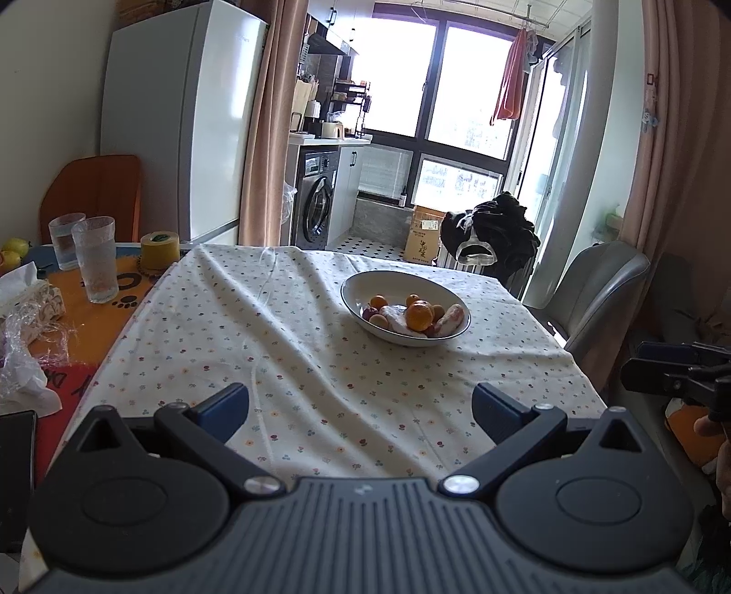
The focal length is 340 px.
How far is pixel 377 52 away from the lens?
2467 millimetres

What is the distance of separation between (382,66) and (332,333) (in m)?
3.016

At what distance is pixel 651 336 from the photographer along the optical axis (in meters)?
1.104

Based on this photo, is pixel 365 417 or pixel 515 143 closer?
pixel 365 417

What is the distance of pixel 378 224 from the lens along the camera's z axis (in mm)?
3062

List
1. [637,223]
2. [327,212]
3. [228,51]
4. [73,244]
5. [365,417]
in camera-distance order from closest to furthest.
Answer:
1. [365,417]
2. [73,244]
3. [228,51]
4. [637,223]
5. [327,212]

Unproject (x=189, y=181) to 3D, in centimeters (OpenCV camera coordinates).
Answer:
(-56.1, -40.1, 95.6)

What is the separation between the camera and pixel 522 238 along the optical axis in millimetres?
1322

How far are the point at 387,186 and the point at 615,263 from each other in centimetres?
230.7

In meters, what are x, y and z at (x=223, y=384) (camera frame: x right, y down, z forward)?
(-0.156, 0.090, 0.353)

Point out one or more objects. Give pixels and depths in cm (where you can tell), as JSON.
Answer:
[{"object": "grey chair", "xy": [599, 297], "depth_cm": 95.1}, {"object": "bowl", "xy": [352, 293]}]

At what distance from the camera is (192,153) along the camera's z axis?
0.915 meters

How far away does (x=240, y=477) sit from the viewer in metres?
0.060

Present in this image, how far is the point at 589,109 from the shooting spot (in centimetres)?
103.3

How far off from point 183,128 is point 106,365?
0.883 m

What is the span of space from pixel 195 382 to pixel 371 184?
9.723ft

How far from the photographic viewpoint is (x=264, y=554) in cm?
4.1

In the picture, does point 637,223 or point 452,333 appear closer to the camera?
point 452,333
